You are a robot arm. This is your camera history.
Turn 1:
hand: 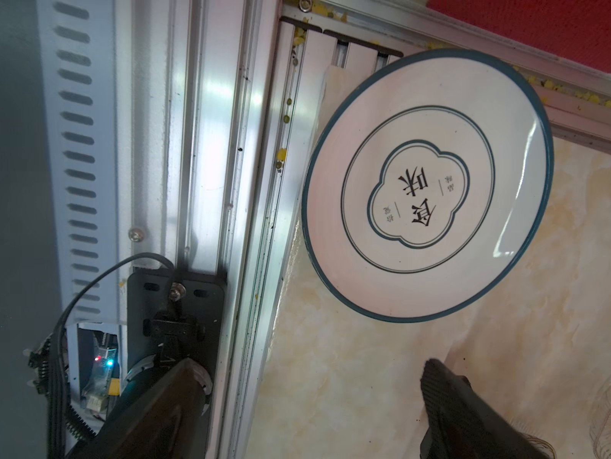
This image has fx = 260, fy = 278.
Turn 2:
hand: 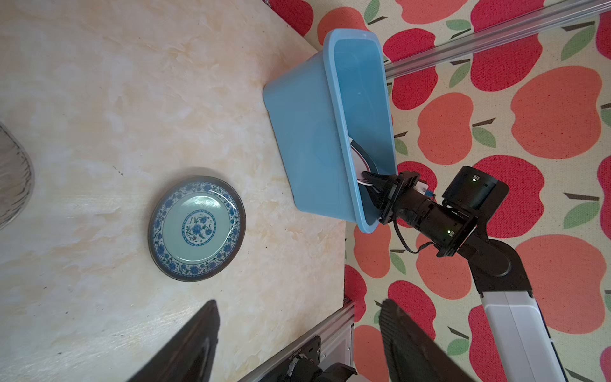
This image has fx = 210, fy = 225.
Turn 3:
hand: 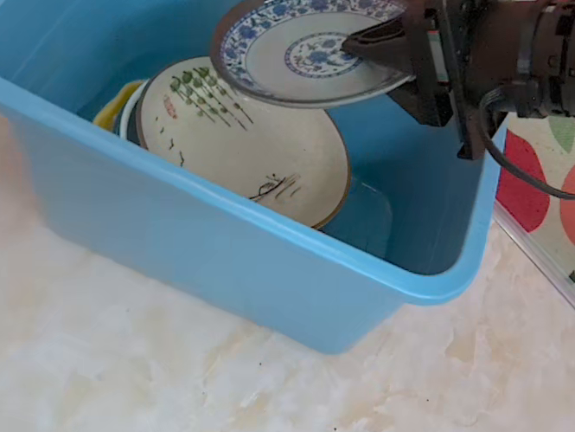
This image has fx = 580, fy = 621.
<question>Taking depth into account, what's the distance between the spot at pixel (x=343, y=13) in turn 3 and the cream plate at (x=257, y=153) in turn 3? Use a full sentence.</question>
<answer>In the real scene, the spot at pixel (x=343, y=13) in turn 3 and the cream plate at (x=257, y=153) in turn 3 are separated by 5.6 in, point to point.</answer>
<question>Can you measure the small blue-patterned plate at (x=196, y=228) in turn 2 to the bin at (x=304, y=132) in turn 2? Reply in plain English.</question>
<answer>Straight-line distance, the small blue-patterned plate at (x=196, y=228) in turn 2 to the bin at (x=304, y=132) in turn 2: 9.5 in.</answer>
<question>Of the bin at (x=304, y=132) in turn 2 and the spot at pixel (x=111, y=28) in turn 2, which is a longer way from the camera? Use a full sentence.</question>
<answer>Between the bin at (x=304, y=132) in turn 2 and the spot at pixel (x=111, y=28) in turn 2, the object deeper in the scene is the bin at (x=304, y=132) in turn 2.</answer>
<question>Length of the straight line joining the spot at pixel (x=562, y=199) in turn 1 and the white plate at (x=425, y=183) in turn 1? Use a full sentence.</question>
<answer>The segment joining the spot at pixel (x=562, y=199) in turn 1 and the white plate at (x=425, y=183) in turn 1 has a length of 5.0 in.</answer>
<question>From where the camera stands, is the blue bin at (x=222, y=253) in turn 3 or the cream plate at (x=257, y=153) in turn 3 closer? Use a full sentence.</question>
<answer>Of the blue bin at (x=222, y=253) in turn 3 and the cream plate at (x=257, y=153) in turn 3, the one in front from the camera's view is the blue bin.</answer>
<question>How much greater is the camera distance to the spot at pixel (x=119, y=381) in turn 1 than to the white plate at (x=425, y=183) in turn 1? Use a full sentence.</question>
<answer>From the viewpoint, the spot at pixel (x=119, y=381) in turn 1 is farther than the white plate at (x=425, y=183) in turn 1 by approximately 1.8 in.</answer>
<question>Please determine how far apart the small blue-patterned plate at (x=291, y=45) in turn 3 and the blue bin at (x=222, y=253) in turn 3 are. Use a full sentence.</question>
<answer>The Euclidean distance from the small blue-patterned plate at (x=291, y=45) in turn 3 to the blue bin at (x=222, y=253) in turn 3 measures 5.7 in.</answer>
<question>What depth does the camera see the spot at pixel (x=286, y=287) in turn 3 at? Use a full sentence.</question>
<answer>From the look of it, the spot at pixel (x=286, y=287) in turn 3 is 16.1 in from the camera.</answer>
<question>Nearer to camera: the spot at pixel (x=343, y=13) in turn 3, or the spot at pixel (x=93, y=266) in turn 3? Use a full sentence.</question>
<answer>Of the two, the spot at pixel (x=343, y=13) in turn 3 and the spot at pixel (x=93, y=266) in turn 3, the one nearest the camera is the spot at pixel (x=343, y=13) in turn 3.</answer>
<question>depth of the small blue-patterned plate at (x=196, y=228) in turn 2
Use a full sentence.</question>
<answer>The range from the camera to the small blue-patterned plate at (x=196, y=228) in turn 2 is 13.4 in.</answer>
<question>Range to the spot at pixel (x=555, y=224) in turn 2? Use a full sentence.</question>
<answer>The spot at pixel (x=555, y=224) in turn 2 is at a depth of 18.1 in.</answer>
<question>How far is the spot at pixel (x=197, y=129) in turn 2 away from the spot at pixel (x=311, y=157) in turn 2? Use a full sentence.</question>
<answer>A straight line from the spot at pixel (x=197, y=129) in turn 2 to the spot at pixel (x=311, y=157) in turn 2 would be 8.0 in long.</answer>
